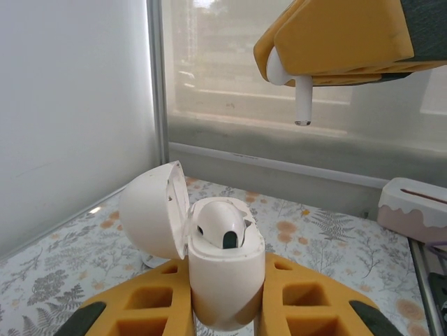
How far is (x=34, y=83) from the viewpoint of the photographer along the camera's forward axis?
0.565 meters

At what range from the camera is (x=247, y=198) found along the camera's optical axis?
75.3 cm

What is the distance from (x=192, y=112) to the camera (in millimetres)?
908

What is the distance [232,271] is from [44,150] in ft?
2.239

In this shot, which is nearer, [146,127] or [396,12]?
[396,12]

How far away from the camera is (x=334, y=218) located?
668 mm

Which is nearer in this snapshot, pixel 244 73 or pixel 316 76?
pixel 316 76

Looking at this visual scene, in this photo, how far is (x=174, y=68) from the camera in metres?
0.867

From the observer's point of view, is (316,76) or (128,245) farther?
(128,245)

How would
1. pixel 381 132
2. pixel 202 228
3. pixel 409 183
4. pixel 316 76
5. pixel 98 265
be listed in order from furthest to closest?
1. pixel 381 132
2. pixel 409 183
3. pixel 98 265
4. pixel 316 76
5. pixel 202 228

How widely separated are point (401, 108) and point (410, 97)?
0.031 meters

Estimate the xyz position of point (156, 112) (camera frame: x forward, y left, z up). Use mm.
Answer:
(882, 205, 179)

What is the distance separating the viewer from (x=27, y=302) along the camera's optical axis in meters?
0.433

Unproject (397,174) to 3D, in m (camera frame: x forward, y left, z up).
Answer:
(0.716, -0.464, -0.017)

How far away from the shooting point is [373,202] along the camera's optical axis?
2.505 ft

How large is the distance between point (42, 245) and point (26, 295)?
13.1cm

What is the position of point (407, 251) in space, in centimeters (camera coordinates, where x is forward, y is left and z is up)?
(56.2, -38.7, -17.2)

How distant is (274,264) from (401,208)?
0.643 metres

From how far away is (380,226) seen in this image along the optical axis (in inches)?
25.33

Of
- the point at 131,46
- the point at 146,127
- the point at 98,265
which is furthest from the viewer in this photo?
the point at 146,127

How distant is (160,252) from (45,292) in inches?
19.71

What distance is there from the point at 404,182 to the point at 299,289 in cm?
72.5

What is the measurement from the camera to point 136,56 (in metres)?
0.795
